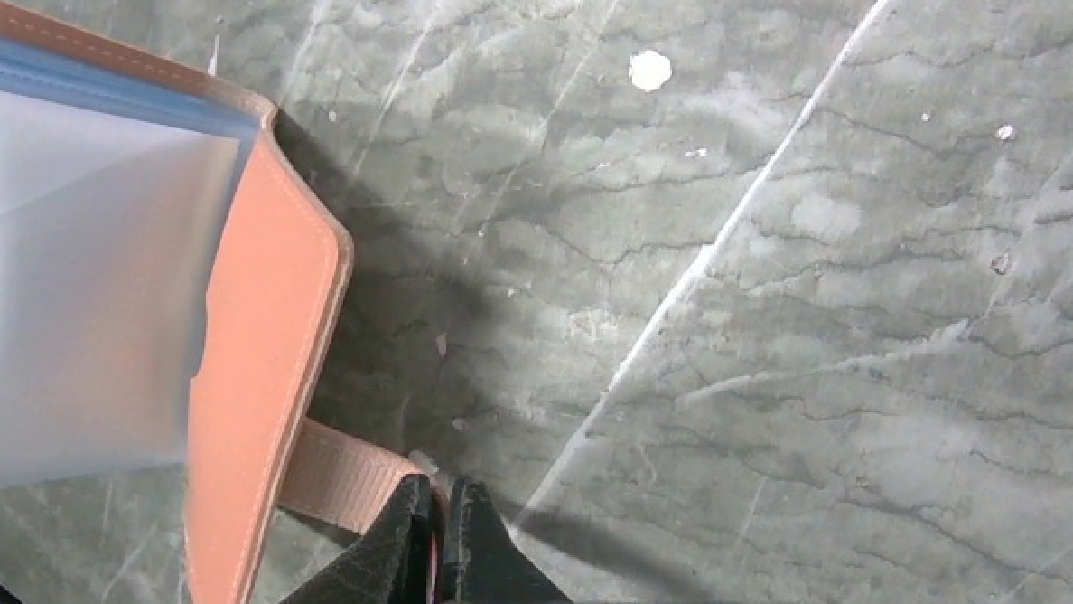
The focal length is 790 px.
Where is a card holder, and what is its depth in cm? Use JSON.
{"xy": [261, 456], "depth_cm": 14.9}
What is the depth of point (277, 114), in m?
0.185
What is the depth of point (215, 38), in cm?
19.5
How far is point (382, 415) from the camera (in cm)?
18.5
